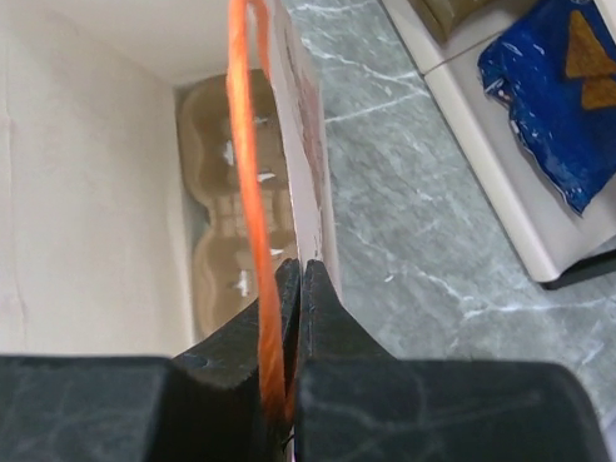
Give me the depth of point column 525, row 372. Around 3.4 cm.
Give me the depth of point column 448, row 182. Around 47.0 cm.
Give me the depth of point column 102, row 14. Around 26.5 cm.
